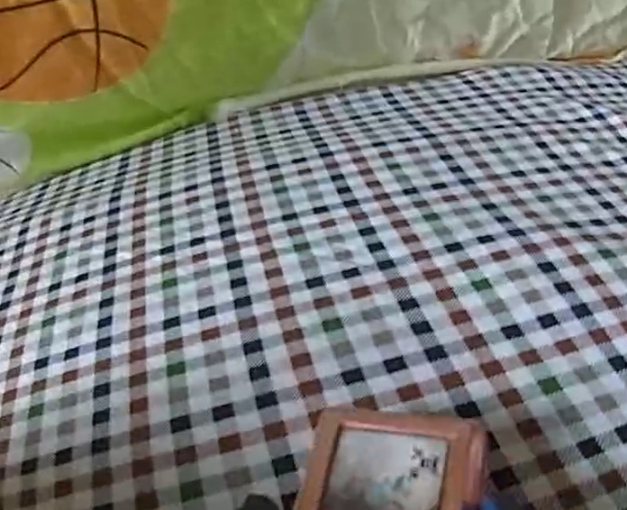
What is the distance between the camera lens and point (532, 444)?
13.8cm

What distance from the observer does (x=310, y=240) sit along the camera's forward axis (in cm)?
22.9

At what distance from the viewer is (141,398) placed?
172mm

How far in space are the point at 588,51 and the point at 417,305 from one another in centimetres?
31.4

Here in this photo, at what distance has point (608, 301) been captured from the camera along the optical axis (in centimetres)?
17.6

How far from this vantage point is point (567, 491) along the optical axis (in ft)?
0.41

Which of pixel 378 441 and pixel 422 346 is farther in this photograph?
pixel 422 346

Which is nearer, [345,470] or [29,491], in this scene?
[345,470]

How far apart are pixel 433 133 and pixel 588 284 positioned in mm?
137

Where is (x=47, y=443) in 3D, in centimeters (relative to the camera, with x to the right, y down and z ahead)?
(-9.1, 5.8, 16.2)

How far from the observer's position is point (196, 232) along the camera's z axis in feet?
0.81

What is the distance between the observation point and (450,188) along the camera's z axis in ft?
0.82

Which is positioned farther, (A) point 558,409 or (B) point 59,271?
(B) point 59,271

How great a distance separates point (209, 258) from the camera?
0.753 ft

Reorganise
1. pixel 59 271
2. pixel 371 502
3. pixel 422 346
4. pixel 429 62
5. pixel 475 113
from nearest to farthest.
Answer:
pixel 371 502
pixel 422 346
pixel 59 271
pixel 475 113
pixel 429 62

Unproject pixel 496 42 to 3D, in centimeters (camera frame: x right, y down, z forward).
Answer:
(12.4, -15.7, 36.0)

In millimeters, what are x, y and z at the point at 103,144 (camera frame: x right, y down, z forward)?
(-132, -73, 326)

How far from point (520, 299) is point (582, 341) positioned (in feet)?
0.09

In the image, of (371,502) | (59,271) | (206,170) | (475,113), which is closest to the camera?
(371,502)

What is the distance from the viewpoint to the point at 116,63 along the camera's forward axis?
0.948 feet

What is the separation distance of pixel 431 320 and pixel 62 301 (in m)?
0.15

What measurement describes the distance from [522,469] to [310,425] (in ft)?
0.20

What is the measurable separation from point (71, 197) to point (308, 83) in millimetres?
161
